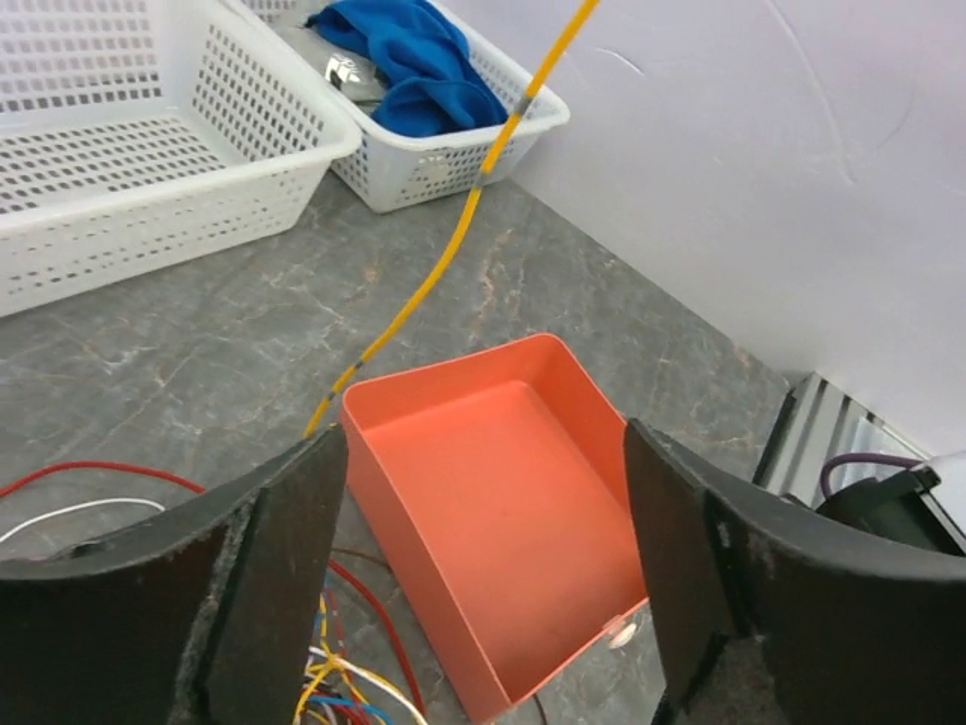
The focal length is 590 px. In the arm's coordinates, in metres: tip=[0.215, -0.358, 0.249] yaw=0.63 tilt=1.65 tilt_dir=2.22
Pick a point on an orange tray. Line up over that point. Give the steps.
Orange tray: at (488, 484)
Spot straight below the gripper: (345, 695)
Offset right in the image: about 0.078 m
Offset up in the image: about 0.142 m
Image right, in the arm's axes = (cos(yaw), sin(yaw)) = (cos(0.63), sin(0.63)) = (0.808, 0.589)
Image up, in the arm's axes = (-sin(yaw), cos(yaw)) = (-0.589, 0.808)
Move = offset right * image right + offset up * image up = 0.078 * (0.808, 0.589) + 0.142 * (-0.589, 0.808) = (-0.021, 0.161) m
Target = tip + move = (0.215, -0.358) + (-0.021, 0.161) = (0.194, -0.197) m
Distance to move = sqrt((-0.021)^2 + 0.161^2) = 0.162 m
Lined up to begin with (within 0.02 m)? 0.162 >= 0.02, so no
